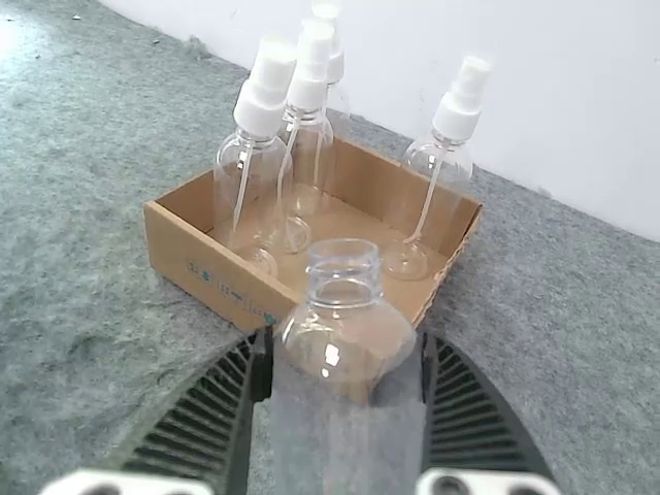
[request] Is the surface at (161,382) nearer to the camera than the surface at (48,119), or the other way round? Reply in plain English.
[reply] The surface at (48,119) and the surface at (161,382) differ in depth, and the closer of them is the surface at (161,382).
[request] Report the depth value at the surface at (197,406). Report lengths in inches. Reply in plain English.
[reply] The range from the camera to the surface at (197,406) is 4.0 in.
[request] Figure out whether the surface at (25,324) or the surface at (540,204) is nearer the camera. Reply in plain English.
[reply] Comparing the surface at (540,204) and the surface at (25,324), the smaller distance from the camera belongs to the surface at (25,324).
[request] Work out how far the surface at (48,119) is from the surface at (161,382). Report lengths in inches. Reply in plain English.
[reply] The direct distance between the surface at (48,119) and the surface at (161,382) works out to 13.0 in.
